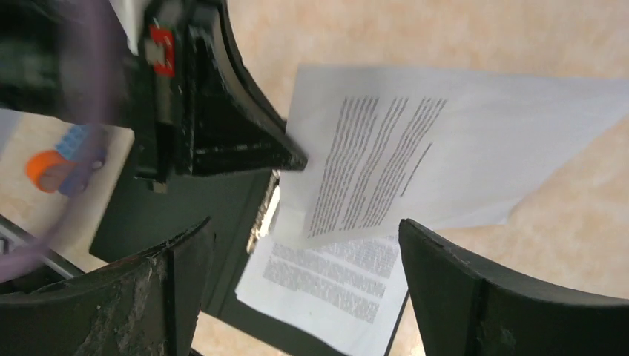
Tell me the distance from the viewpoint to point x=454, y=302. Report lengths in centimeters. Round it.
Roughly 9 cm.
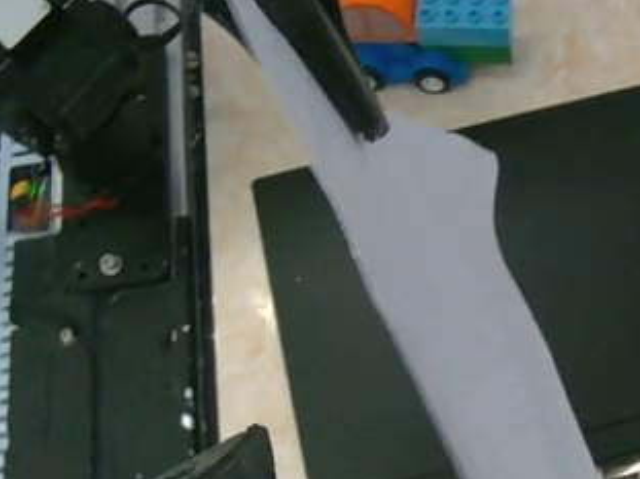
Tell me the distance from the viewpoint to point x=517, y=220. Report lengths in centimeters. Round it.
Roughly 59 cm.
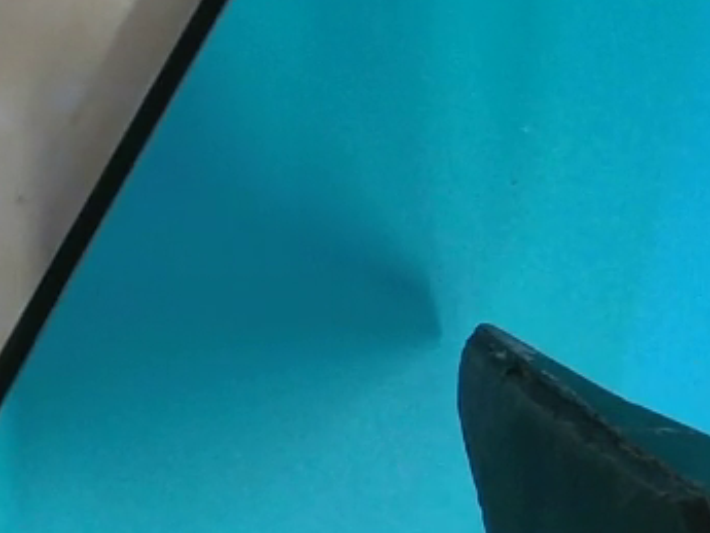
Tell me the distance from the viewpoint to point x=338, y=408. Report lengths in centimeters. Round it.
Roughly 17 cm.
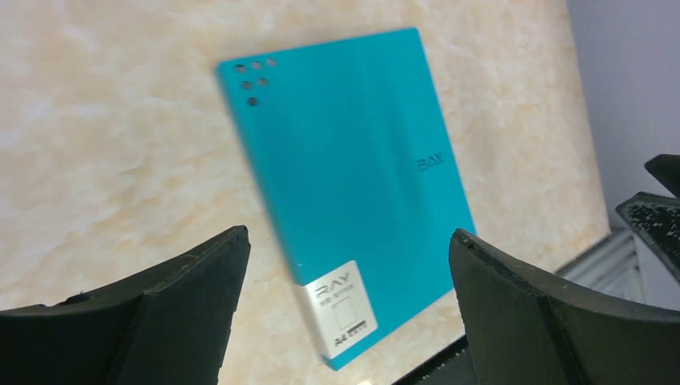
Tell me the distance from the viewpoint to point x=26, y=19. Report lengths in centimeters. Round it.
Roughly 25 cm.
